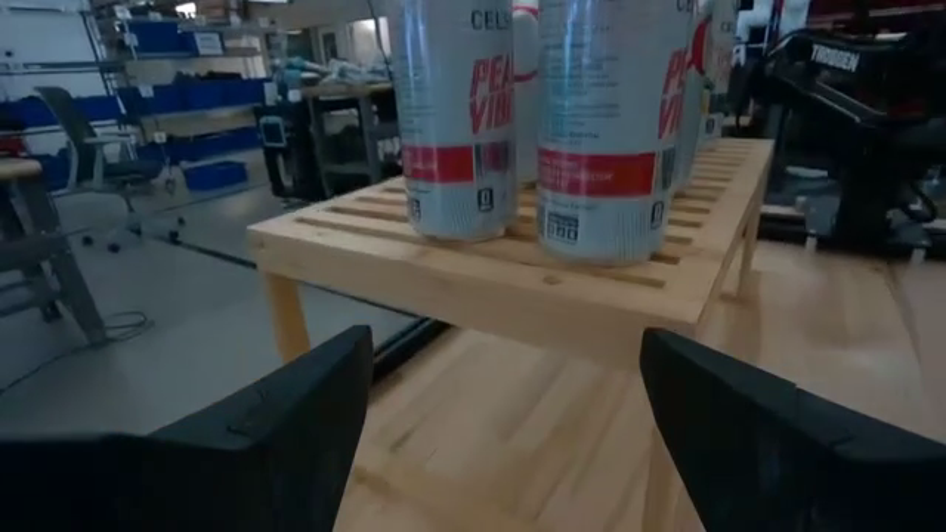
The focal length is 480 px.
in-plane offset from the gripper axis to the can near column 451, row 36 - left: 2.1 cm / up: 7.9 cm
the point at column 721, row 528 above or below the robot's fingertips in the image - below
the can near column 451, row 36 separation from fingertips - 14.6 cm
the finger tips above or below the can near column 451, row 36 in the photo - below
